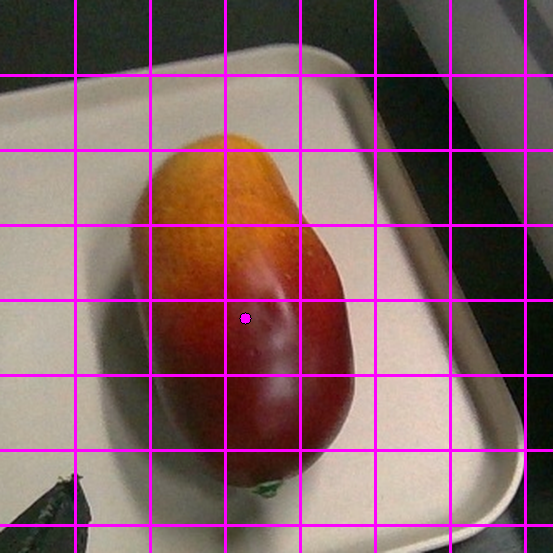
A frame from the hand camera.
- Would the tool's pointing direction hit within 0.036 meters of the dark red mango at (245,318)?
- yes
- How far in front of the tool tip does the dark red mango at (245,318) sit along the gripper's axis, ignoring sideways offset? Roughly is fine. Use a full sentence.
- Counting only the direction the gripper points, the dark red mango at (245,318) is ahead of the jaw tips by 0.08 meters.
